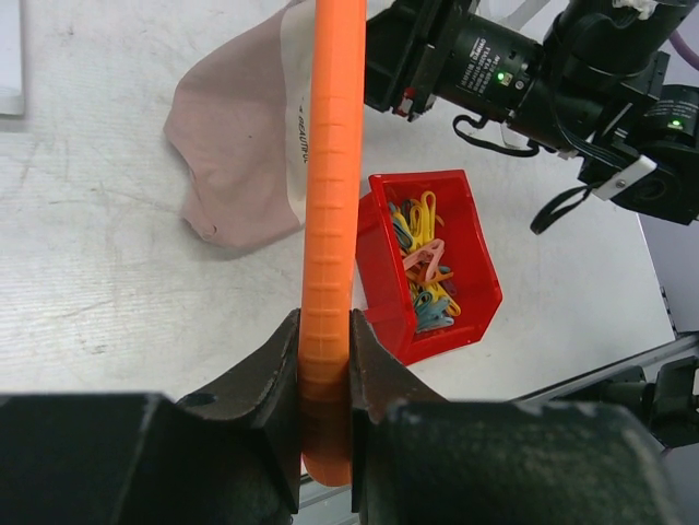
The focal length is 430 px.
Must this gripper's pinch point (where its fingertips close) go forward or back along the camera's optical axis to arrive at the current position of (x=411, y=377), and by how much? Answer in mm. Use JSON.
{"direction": "back", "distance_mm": 62}

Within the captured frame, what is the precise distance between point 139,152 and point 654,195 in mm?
397

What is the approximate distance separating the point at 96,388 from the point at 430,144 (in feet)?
1.46

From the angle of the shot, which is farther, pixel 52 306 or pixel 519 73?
pixel 52 306

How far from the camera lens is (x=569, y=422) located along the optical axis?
0.03 metres

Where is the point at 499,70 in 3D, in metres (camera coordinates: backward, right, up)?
(-0.275, 0.098, 0.127)

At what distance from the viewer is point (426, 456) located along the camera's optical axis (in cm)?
3.1

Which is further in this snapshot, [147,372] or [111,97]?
[111,97]

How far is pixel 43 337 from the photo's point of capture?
31.5cm

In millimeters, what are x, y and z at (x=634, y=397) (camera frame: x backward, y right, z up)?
(-525, 355, -161)

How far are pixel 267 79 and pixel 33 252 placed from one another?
0.23 metres

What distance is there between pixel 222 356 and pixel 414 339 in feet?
0.60

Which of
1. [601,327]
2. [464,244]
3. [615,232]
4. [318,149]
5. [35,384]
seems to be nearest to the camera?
[318,149]

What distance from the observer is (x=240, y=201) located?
1.287 ft

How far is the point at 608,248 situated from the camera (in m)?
0.67

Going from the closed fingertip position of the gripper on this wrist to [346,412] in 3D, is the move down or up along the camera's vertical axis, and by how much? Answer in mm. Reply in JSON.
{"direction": "down", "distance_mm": 18}

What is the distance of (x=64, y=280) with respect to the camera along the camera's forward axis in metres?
0.33

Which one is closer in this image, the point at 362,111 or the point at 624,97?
the point at 362,111

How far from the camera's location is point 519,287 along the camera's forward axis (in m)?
0.56

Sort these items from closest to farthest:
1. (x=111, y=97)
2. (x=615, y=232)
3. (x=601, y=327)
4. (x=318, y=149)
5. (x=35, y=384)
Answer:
(x=318, y=149) < (x=35, y=384) < (x=111, y=97) < (x=601, y=327) < (x=615, y=232)

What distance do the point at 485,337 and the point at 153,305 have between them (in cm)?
36.6

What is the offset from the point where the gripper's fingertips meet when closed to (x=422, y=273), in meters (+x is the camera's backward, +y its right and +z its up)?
(-0.288, 0.081, 0.010)

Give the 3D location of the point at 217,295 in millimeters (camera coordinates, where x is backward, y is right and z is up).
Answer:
(-381, -115, -25)

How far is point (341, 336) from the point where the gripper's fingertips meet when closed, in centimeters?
4.9

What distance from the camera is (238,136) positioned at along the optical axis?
39.5cm

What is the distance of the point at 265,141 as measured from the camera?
15.70 inches

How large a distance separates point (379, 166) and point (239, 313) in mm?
235
